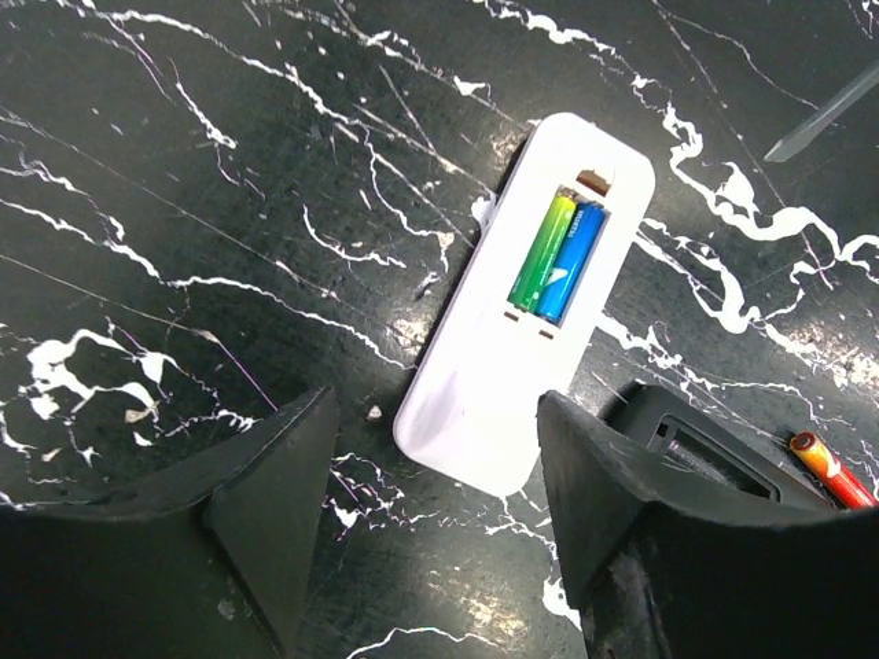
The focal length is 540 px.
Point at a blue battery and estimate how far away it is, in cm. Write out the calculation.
Location: (591, 216)
Edges: (545, 317), (594, 204)
Apparent span = sqrt((594 - 545)^2 + (317 - 204)^2) = 123 px
Actual span: about 4.4 cm
Distance from the camera = focal length * actual span / apparent span = 540 * 4.4 / 123 = 19.3 cm
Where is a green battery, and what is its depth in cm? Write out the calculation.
Location: (529, 284)
Edges: (520, 306), (567, 196)
Apparent span = sqrt((567 - 520)^2 + (306 - 196)^2) = 120 px
Actual span: about 4.2 cm
Distance from the camera = focal length * actual span / apparent span = 540 * 4.2 / 120 = 18.9 cm
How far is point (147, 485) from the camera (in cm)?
8.0
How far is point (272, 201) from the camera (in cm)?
18.2
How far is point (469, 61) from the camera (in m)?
0.198
